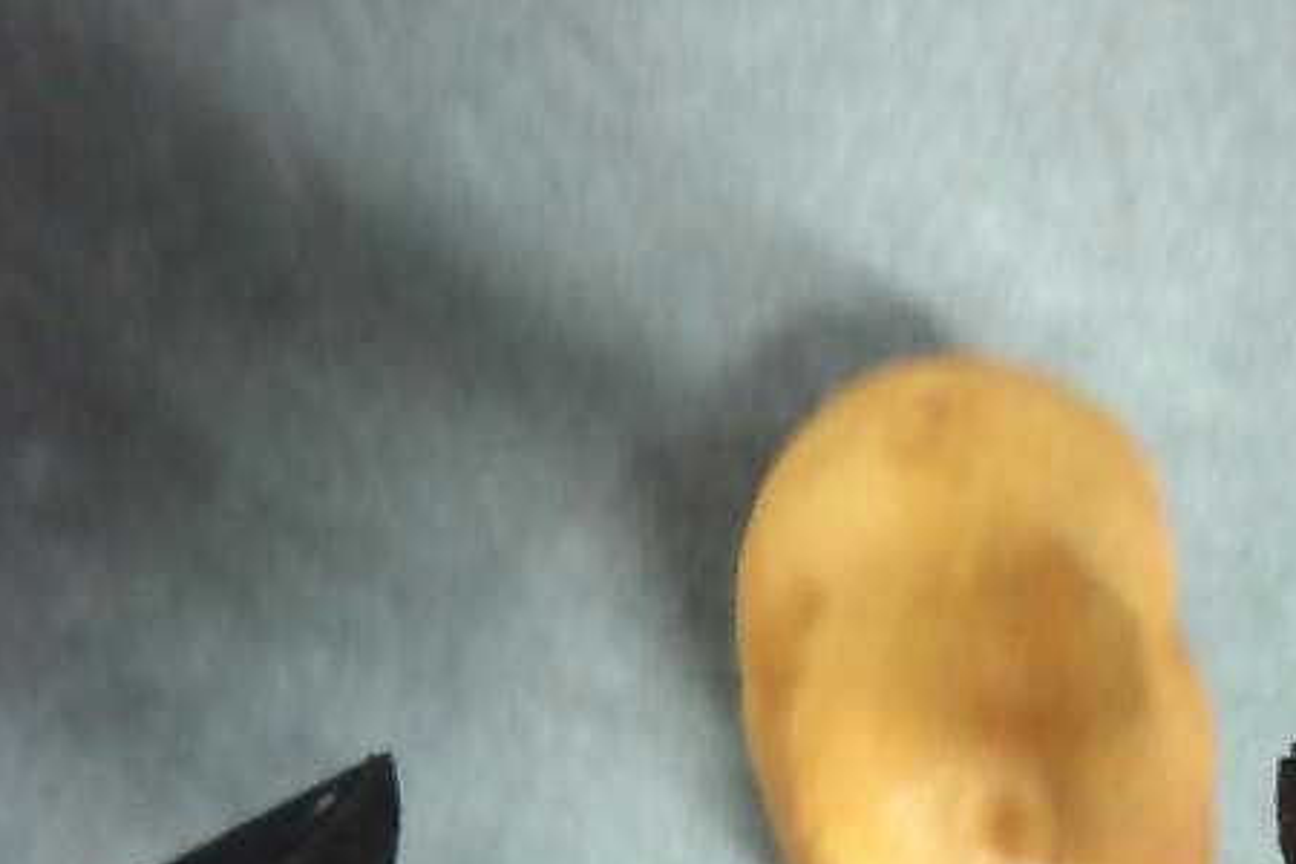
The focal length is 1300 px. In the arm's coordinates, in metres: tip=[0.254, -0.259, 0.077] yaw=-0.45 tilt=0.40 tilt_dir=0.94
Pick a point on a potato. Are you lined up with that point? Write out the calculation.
Potato: at (980, 715)
Where the gripper would land: (830, 767)
Error right in the image ≈ 0.017 m
Error up in the image ≈ 0.006 m
Image right, in the arm's axes = (cos(yaw), sin(yaw)) = (cos(-0.45), sin(-0.45)) = (0.900, -0.435)
Image up, in the arm's axes = (-sin(yaw), cos(yaw)) = (0.435, 0.900)
Move = error right × image right + error up × image up = 0.017 × (0.900, -0.435) + 0.006 × (0.435, 0.900) = (0.018, -0.002) m
Target = tip + move = (0.254, -0.259) + (0.018, -0.002) = (0.272, -0.261) m
Distance to move = √(0.018² + (-0.002)²) = 0.018 m
Lined up (within 0.02 m)? 0.018 < 0.02, so yes
